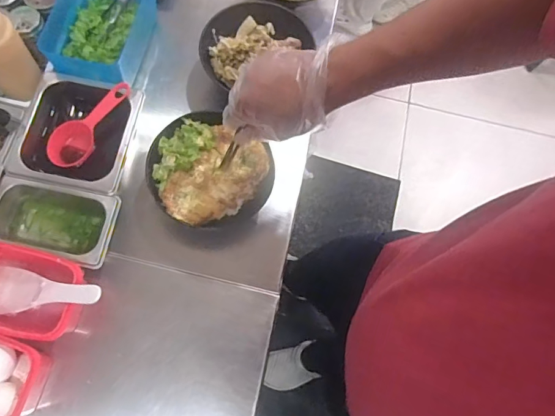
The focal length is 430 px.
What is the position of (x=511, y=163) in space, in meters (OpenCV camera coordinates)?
(0.858, -0.166, 1.678)

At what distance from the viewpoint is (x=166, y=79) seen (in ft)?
2.39

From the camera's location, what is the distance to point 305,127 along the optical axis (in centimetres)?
46.5

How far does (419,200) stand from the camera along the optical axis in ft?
5.23

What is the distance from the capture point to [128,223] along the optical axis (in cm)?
66.1

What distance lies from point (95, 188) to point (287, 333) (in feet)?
2.90

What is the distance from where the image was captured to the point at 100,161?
65.2 centimetres

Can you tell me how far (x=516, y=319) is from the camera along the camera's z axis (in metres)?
0.26

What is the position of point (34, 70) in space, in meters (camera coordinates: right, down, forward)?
(-0.370, -0.209, 0.626)

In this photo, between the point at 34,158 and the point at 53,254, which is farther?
the point at 34,158

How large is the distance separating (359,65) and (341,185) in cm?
114.5

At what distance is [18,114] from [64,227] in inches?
7.15

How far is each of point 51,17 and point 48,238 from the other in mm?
354

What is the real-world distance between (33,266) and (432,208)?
1371 millimetres

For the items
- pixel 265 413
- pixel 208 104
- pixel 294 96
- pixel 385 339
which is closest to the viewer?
pixel 385 339

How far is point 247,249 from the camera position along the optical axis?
675mm

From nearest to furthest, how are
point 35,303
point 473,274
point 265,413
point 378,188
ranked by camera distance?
point 473,274
point 35,303
point 265,413
point 378,188

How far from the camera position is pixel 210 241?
0.69 metres

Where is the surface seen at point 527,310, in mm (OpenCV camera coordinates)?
(136, 56, 250)

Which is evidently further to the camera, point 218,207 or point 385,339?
point 218,207

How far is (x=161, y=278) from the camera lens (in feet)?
2.07

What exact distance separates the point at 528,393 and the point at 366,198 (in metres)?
1.34

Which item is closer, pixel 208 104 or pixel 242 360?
pixel 242 360
